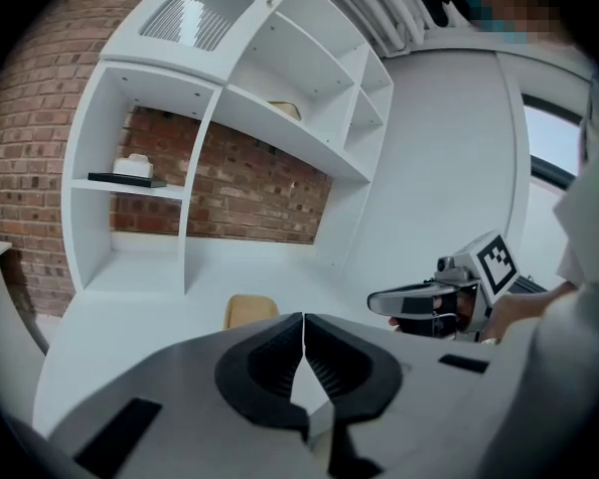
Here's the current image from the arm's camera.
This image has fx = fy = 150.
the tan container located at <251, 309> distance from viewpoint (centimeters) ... 36.7
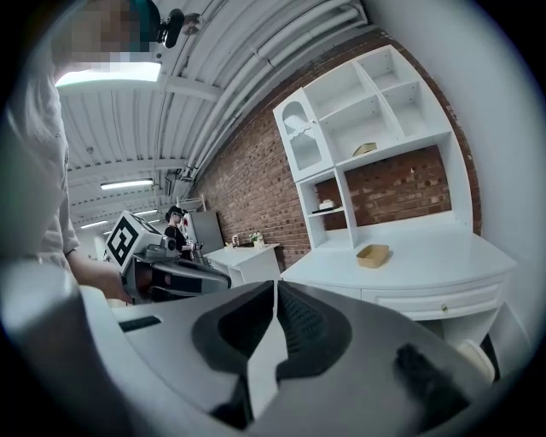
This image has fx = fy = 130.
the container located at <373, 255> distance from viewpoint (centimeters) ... 54.2
